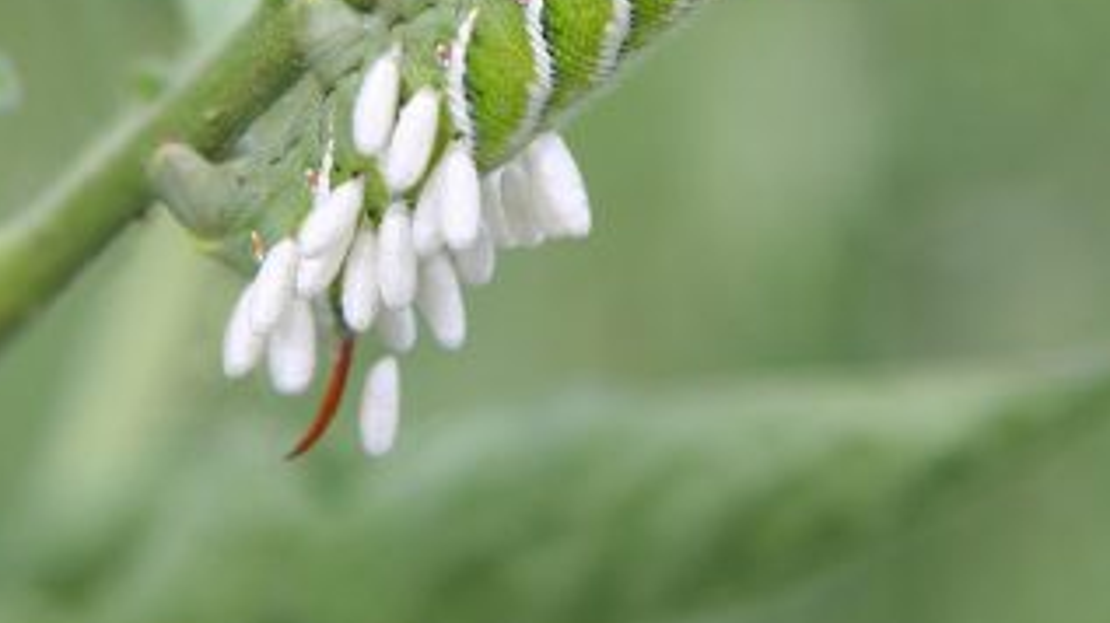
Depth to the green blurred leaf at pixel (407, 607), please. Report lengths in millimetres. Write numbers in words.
two hundred fifty millimetres
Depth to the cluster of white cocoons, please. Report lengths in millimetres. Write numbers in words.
two hundred one millimetres
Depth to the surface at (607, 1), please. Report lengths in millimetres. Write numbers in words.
one hundred ninety-six millimetres
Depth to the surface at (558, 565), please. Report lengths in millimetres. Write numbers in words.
two hundred forty-eight millimetres
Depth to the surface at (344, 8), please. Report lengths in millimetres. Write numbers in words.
one hundred ninety-four millimetres
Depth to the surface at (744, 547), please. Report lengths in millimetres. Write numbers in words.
two hundred fifty-two millimetres
